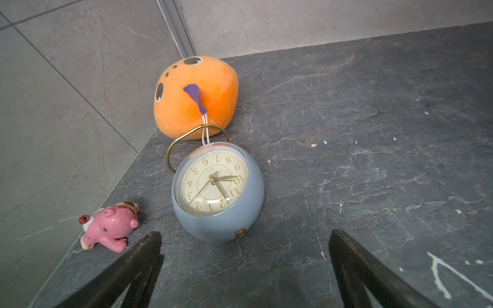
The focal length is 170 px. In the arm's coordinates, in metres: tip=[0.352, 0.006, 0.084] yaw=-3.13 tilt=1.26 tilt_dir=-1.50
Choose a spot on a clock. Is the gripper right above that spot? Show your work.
Clock: pixel (217, 192)
Where the gripper would land: (263, 274)
Gap right in the image ~ -0.029 m
Gap up in the image ~ 0.049 m
Image right, in the arm's axes = (cos(yaw), sin(yaw)) = (cos(-3.13), sin(-3.13)) = (-1.000, -0.012)
Image up, in the arm's axes = (-sin(yaw), cos(yaw)) = (0.012, -1.000)
Move = gap right * image right + gap up * image up = -0.029 * (-1.000, -0.012) + 0.049 * (0.012, -1.000) = (0.030, -0.049) m
New position = tip + move = (0.352, 0.006) + (0.030, -0.049) = (0.382, -0.043) m
Distance to move = sqrt(0.030**2 + (-0.049)**2) = 0.057 m
Lined up (within 0.02 m)? 0.057 >= 0.02, so no
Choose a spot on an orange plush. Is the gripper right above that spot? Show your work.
Orange plush: pixel (196, 95)
Where the gripper would land: (263, 274)
Gap right in the image ~ -0.050 m
Gap up in the image ~ 0.138 m
Image right, in the arm's axes = (cos(yaw), sin(yaw)) = (cos(-3.13), sin(-3.13)) = (-1.000, -0.012)
Image up, in the arm's axes = (-sin(yaw), cos(yaw)) = (0.012, -1.000)
Move = gap right * image right + gap up * image up = -0.050 * (-1.000, -0.012) + 0.138 * (0.012, -1.000) = (0.052, -0.137) m
New position = tip + move = (0.352, 0.006) + (0.052, -0.137) = (0.404, -0.131) m
Distance to move = sqrt(0.052**2 + (-0.137)**2) = 0.147 m
Lined up (within 0.02 m)? 0.147 >= 0.02, so no
